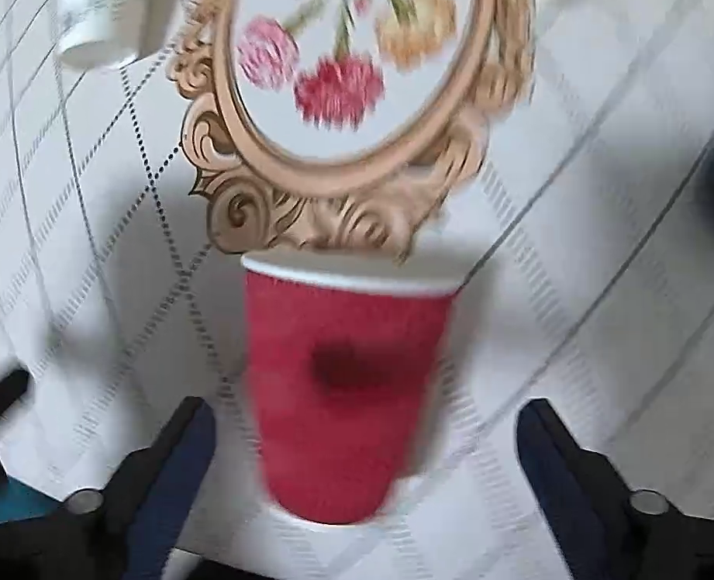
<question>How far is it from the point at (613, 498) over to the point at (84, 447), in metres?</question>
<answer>0.264 m</answer>
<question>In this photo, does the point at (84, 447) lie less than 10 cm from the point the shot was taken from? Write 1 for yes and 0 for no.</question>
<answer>0</answer>
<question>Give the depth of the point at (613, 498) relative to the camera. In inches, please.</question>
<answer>2.8 in</answer>
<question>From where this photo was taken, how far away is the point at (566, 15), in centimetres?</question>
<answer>19.5 cm</answer>
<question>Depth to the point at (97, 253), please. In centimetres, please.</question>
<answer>23.0 cm</answer>
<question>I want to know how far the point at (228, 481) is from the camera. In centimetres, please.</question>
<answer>21.8 cm</answer>
